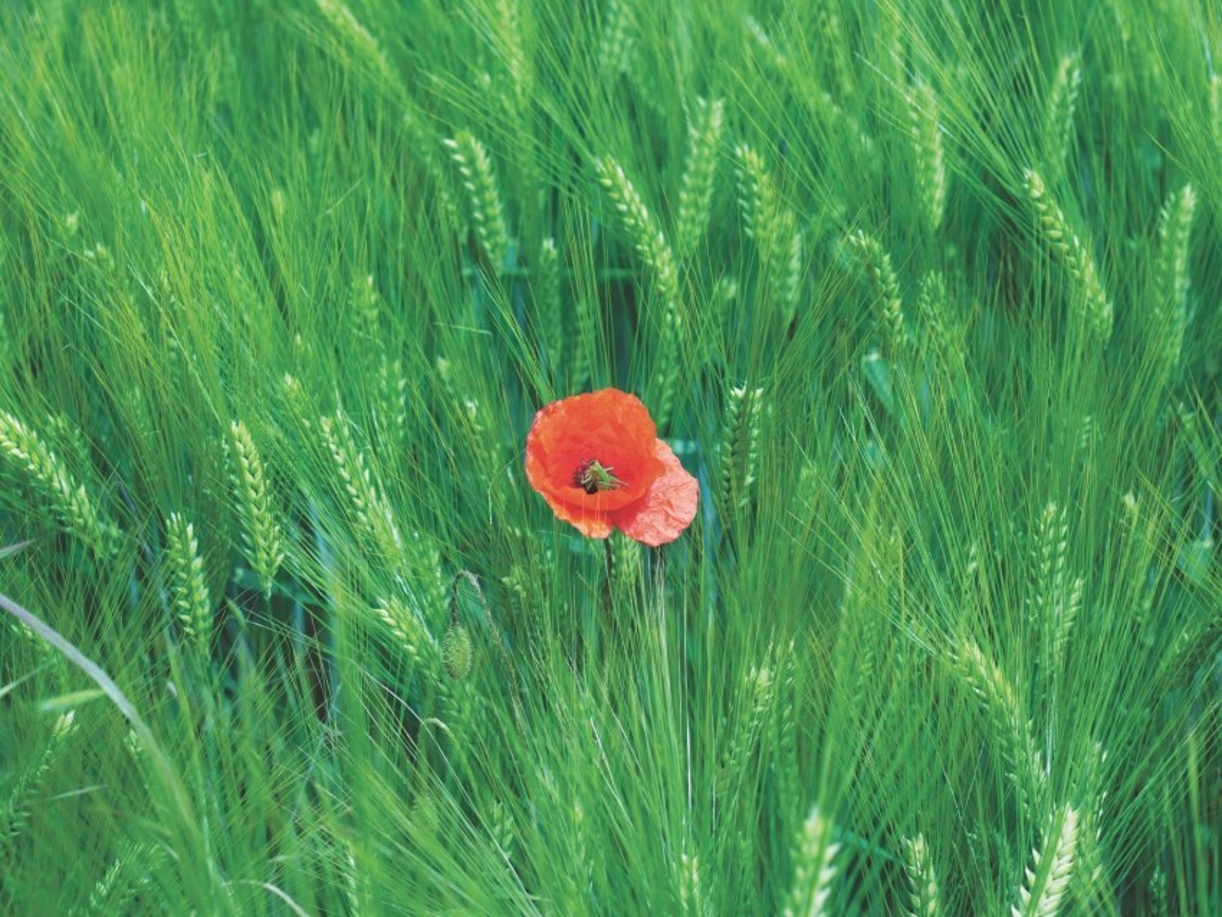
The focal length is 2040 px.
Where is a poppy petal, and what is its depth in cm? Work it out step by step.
Position in the image: (662, 503)
Edge pixels: (639, 541), (683, 467)
Size in the image = √((683 − 639)² + (541 − 467)²) = 86 px
True size ≈ 3.4 cm
Distance = focal length × true size / size in the image = 2040 × 3.4 / 86 = 80.7 cm
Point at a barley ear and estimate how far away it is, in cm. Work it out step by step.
Position in the image: (1172, 282)
Edge pixels: (1163, 383), (1183, 186)
Size in the image = √((1183 − 1163)² + (383 − 186)²) = 198 px
True size ≈ 8.4 cm
Distance = focal length × true size / size in the image = 2040 × 8.4 / 198 = 86.5 cm
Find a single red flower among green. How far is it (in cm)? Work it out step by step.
Position in the image: (610, 469)
Edge pixels: (535, 414), (687, 525)
Size in the image = √((687 − 535)² + (525 − 414)²) = 188 px
True size ≈ 7.4 cm
Distance = focal length × true size / size in the image = 2040 × 7.4 / 188 = 80.3 cm
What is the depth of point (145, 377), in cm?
82.2
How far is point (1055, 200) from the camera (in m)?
0.894
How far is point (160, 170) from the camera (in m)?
0.871
